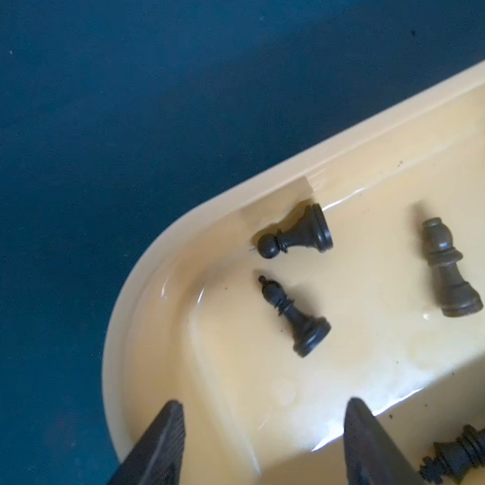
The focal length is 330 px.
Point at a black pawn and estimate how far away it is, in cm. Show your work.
Position in the image: (307, 234)
Edge pixels: (258, 249), (327, 224)
Size in the image = √((327 - 258)² + (249 - 224)²) = 73 px
Actual size ≈ 3.2 cm
Distance from the camera = focal length · actual size / size in the image = 330 · 3.2 / 73 = 14.5 cm
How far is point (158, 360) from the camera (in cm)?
11.9
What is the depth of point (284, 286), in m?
0.153
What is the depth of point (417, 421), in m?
0.156
